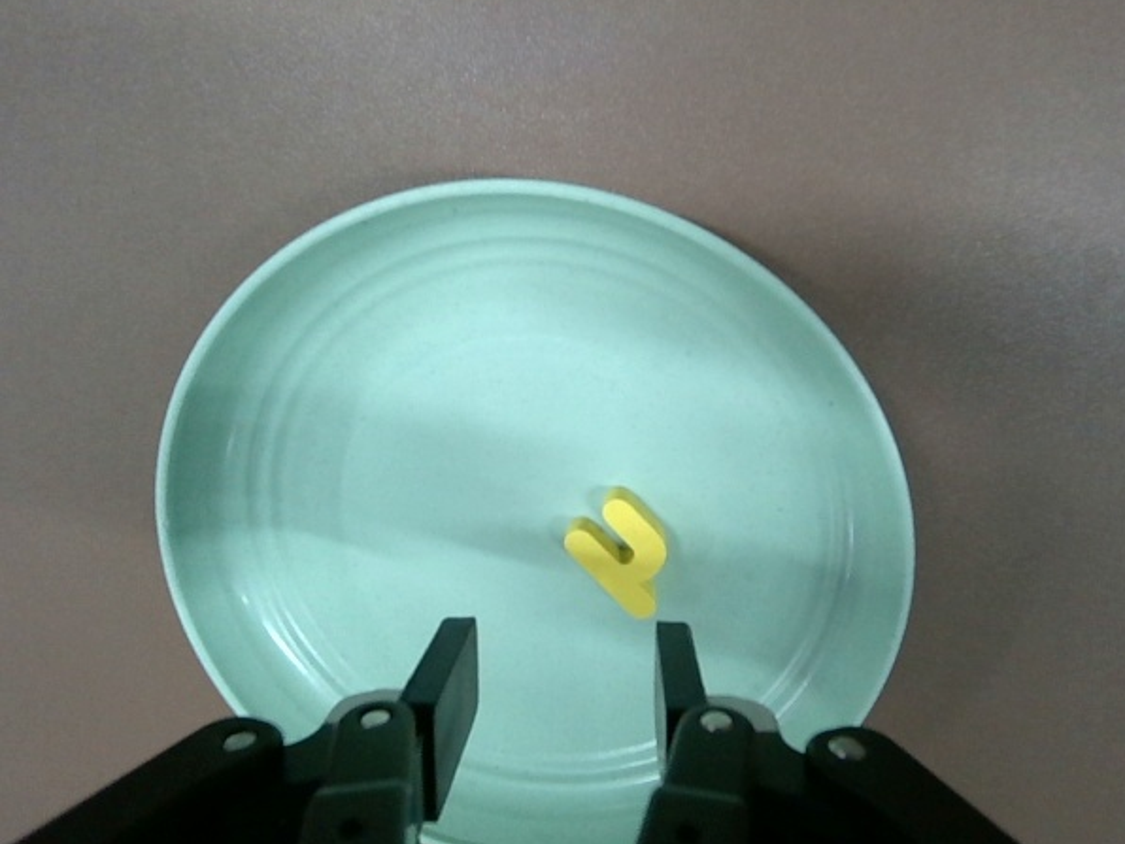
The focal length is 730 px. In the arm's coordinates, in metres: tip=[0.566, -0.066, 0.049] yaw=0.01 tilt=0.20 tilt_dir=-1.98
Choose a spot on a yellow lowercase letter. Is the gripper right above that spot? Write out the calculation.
Yellow lowercase letter: pixel (618, 550)
Spot straight below the gripper: (588, 574)
Error right in the picture ≈ 0.008 m
Error up in the picture ≈ 0.008 m
Picture right, in the arm's axes = (cos(yaw), sin(yaw)) = (cos(0.01), sin(0.01)) = (1.000, 0.010)
Picture up, in the arm's axes = (-sin(yaw), cos(yaw)) = (-0.010, 1.000)
Move = error right × picture right + error up × picture up = 0.008 × (1.000, 0.010) + 0.008 × (-0.010, 1.000) = (0.008, 0.008) m
Target = tip + move = (0.566, -0.066) + (0.008, 0.008) = (0.574, -0.058) m
Distance to move = √(0.008² + 0.008²) = 0.011 m
Lined up (within 0.02 m)? 0.011 < 0.02, so yes
